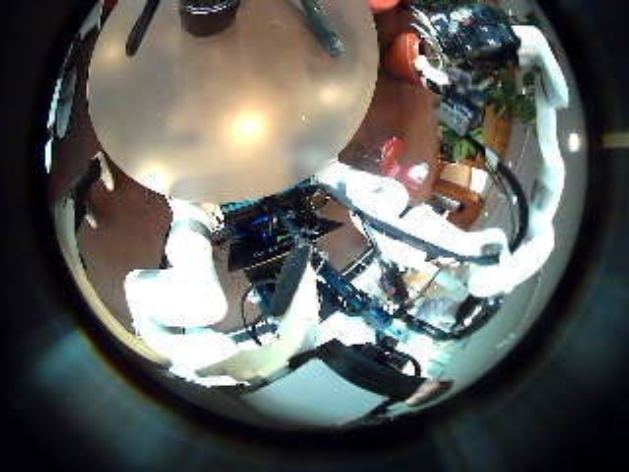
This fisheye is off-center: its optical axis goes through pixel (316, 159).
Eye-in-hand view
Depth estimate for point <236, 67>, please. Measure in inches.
about 10.0 inches
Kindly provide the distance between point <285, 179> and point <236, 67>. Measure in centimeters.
about 29.8 centimeters
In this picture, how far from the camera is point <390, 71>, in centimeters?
about 160.0 centimeters
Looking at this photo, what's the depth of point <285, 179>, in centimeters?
about 40.0 centimeters
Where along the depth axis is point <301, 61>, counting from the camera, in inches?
about 13.0 inches
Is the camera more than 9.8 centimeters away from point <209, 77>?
yes
